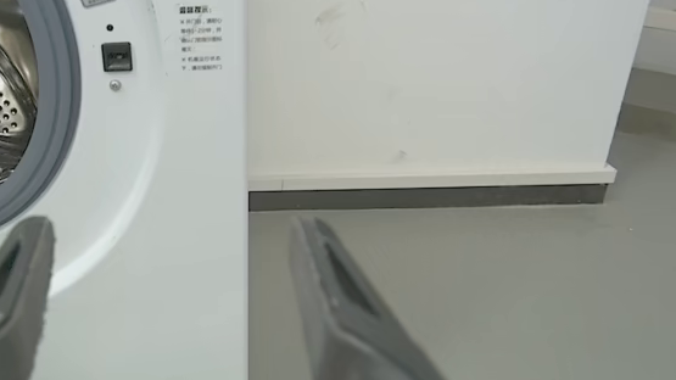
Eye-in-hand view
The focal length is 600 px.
[INFO] distant one of point (434, 46), the machine at (140, 171): point (434, 46)
[INFO] point (408, 258) camera range: 110.2cm
[INFO] point (234, 150) z-depth: 47.0cm
